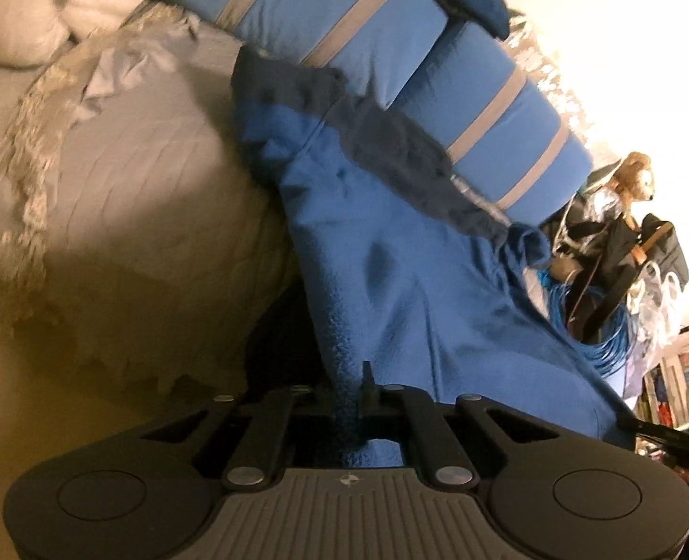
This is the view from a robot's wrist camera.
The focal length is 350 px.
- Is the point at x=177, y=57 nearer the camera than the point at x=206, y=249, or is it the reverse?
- the point at x=206, y=249
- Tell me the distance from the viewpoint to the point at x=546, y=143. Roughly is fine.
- 70 centimetres
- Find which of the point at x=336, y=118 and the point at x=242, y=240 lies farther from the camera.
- the point at x=336, y=118
